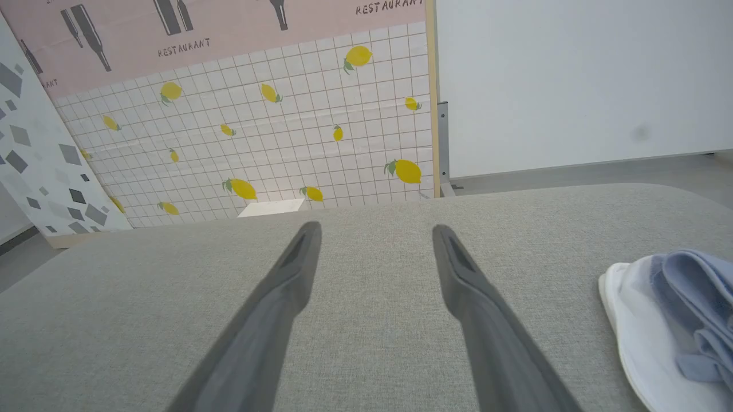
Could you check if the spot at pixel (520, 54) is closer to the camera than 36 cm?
No
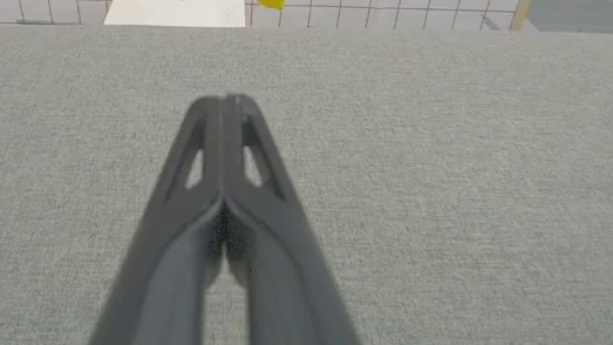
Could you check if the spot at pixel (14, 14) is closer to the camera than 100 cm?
Yes
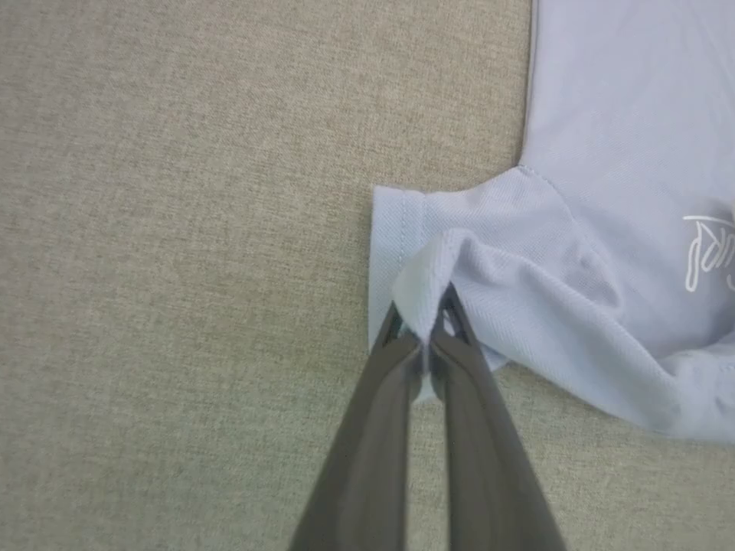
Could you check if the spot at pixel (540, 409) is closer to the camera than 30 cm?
Yes
